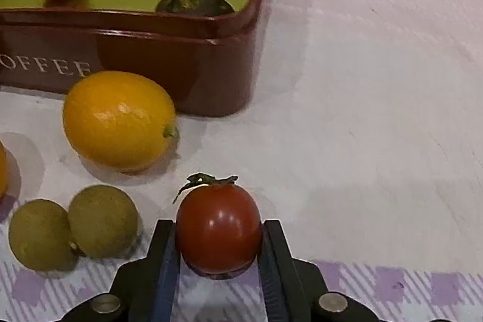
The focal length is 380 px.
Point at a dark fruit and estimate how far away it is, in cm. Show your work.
Location: (201, 2)
Endpoints: (159, 0), (228, 2)
Size in the image = √((228 − 159)² + (2 − 0)²) = 69 px
Physical size ≈ 3.0 cm
Distance = focal length × physical size / size in the image = 380 × 3.0 / 69 = 16.5 cm
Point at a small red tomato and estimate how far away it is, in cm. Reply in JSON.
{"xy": [218, 219], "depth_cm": 10.7}
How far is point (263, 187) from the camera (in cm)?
13.7
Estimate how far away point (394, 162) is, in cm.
14.0
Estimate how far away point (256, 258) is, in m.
0.121
